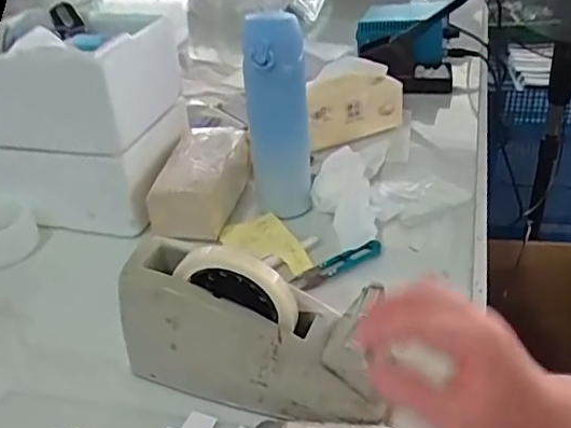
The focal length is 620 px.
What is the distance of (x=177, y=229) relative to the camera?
669 millimetres

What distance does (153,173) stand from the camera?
0.667 m

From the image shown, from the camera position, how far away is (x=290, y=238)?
64.0cm

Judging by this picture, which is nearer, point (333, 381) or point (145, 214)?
point (333, 381)

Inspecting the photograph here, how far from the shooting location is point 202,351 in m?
0.471

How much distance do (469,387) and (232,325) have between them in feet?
0.598

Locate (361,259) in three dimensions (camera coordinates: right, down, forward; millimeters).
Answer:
(77, 46, 624)

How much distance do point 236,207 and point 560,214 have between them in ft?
4.556

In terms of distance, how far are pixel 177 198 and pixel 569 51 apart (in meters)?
0.987

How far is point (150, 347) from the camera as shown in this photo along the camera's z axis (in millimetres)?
488

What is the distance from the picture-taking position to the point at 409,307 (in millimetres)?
360

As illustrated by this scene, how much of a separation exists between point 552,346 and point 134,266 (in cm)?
82.3

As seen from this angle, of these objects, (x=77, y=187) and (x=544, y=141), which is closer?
(x=77, y=187)

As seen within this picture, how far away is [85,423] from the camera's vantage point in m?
0.477

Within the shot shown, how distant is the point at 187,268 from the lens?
461 mm

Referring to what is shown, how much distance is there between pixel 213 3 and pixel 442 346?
3.831 ft

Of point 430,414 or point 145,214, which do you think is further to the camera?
point 145,214

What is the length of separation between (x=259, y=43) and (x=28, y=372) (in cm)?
35.7

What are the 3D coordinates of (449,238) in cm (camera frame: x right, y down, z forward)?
(17.2, 2.6, 64.3)

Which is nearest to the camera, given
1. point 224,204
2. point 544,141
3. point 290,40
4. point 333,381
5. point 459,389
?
point 459,389

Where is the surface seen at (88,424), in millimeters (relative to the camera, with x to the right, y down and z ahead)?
(-151, 161, 477)

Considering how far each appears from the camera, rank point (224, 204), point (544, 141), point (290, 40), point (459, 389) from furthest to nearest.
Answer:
point (544, 141)
point (224, 204)
point (290, 40)
point (459, 389)

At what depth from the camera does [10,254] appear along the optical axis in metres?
0.676
